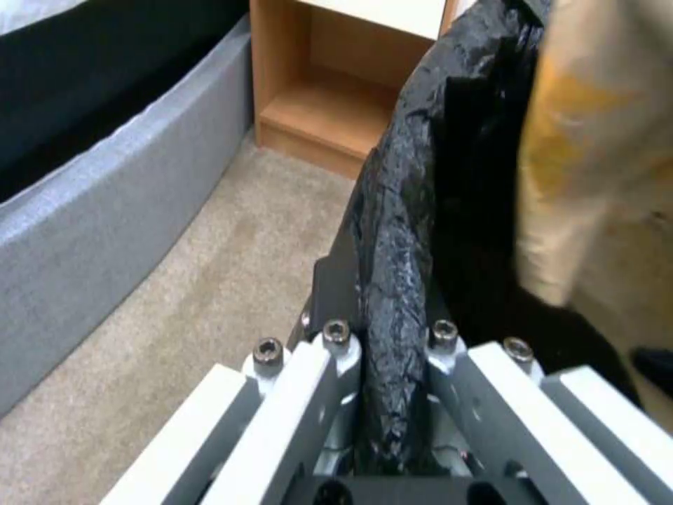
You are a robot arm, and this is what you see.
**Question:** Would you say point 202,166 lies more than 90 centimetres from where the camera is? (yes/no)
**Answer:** no

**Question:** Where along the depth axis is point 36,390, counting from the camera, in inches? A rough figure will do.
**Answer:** ~18 inches

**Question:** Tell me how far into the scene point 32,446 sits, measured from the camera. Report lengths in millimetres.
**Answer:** ~427 millimetres

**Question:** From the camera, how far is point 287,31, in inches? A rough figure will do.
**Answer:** ~33 inches

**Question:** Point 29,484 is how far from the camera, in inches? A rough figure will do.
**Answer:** ~16 inches

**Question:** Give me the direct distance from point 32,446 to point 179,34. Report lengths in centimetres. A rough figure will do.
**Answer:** ~51 centimetres

